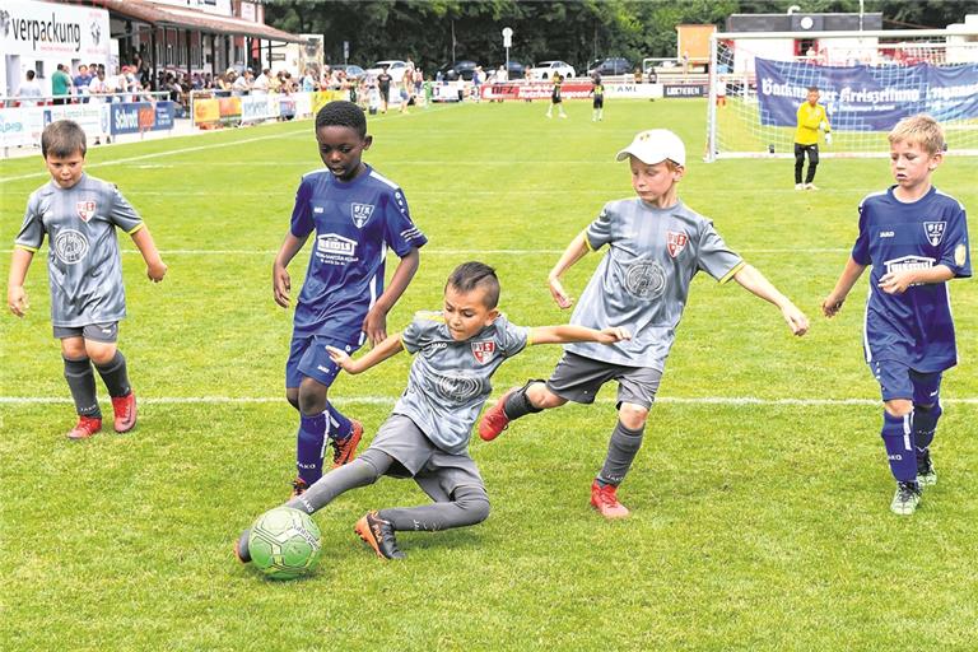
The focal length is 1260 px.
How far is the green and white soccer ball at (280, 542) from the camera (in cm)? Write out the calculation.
Edges: (284, 505), (284, 580)
True size ≈ 29.1 cm
Apparent size = 580 - 505 = 75 px
Distance = focal length * true size / apparent size = 1260 * 29.1 / 75 = 488.9 cm
